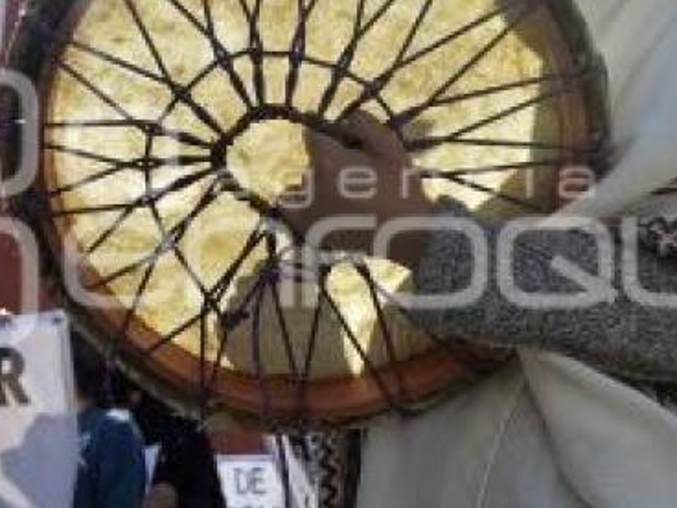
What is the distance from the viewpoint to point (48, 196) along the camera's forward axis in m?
1.89

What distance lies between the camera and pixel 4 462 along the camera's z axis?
14.6 ft

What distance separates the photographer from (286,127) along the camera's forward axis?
72.1 inches

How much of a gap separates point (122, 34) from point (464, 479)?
680 millimetres

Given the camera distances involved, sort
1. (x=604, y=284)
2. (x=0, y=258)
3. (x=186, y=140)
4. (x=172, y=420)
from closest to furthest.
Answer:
(x=604, y=284), (x=186, y=140), (x=172, y=420), (x=0, y=258)

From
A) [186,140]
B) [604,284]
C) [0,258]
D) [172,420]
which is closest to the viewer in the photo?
[604,284]

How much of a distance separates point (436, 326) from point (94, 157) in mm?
550

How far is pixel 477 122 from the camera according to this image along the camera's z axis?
1.80m

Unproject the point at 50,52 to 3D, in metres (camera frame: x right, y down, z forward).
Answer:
(-0.35, -0.24, 1.85)

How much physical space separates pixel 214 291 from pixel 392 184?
12.5 inches

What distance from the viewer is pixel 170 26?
1.87 metres

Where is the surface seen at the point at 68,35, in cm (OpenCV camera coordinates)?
(-33, -26, 186)

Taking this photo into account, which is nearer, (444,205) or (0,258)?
(444,205)

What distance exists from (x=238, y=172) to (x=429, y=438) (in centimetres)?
41

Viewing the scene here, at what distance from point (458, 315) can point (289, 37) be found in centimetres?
44

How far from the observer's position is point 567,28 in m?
1.67

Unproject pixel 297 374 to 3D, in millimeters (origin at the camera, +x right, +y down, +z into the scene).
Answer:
(-49, 140, 1811)

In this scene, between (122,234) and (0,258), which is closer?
(122,234)

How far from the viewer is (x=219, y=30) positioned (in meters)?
1.86

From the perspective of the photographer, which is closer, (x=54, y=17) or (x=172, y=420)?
(x=54, y=17)

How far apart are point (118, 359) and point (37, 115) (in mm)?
315

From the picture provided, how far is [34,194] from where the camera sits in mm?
1874

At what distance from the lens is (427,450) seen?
173cm
